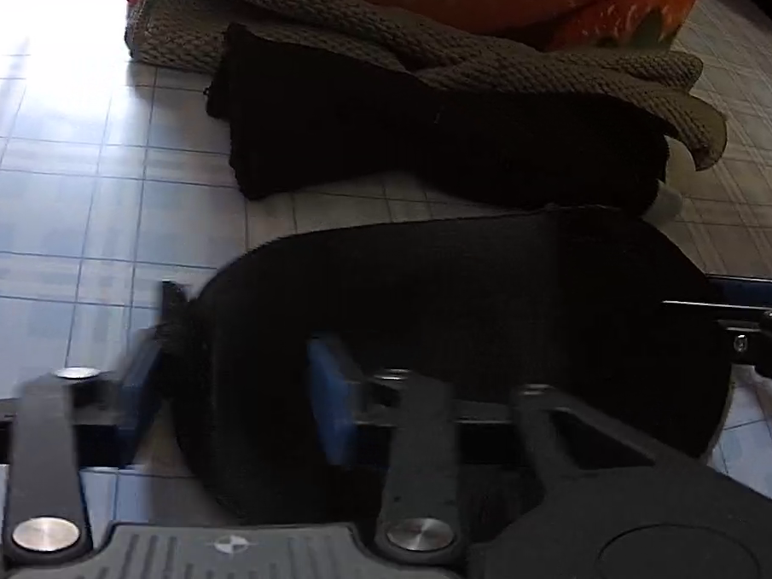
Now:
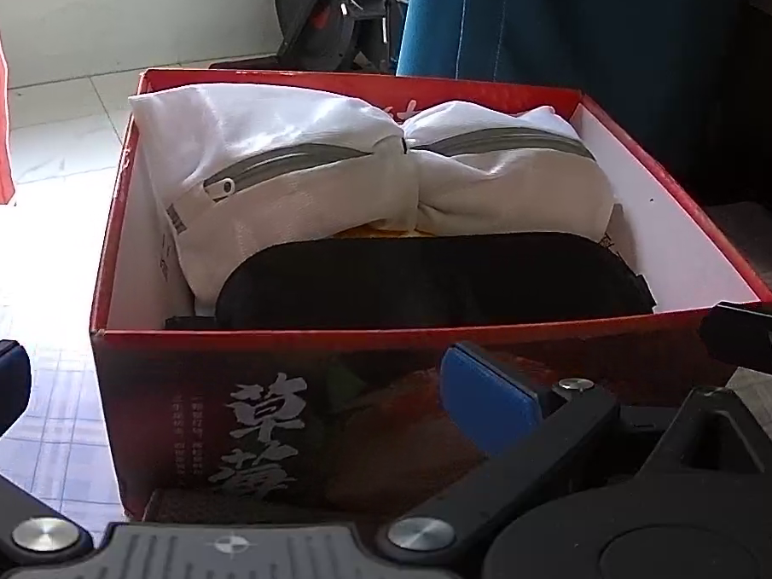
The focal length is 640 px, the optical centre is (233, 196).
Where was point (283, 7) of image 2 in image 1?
out of view
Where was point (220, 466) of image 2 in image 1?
out of view
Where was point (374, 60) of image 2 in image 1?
out of view
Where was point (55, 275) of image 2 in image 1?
out of view
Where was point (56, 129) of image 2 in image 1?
out of view
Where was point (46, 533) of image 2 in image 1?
on the gripper
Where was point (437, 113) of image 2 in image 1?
out of view
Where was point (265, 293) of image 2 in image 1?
out of view
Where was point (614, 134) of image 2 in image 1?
out of view
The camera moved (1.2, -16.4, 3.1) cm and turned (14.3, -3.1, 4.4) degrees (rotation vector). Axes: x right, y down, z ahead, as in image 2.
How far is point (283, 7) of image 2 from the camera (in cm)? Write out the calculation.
Same point in image 1: out of view, so can't triangulate
Depth ~ 186.7 cm
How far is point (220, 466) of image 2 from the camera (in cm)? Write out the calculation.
Same point in image 1: out of view, so can't triangulate
Depth ~ 24.2 cm
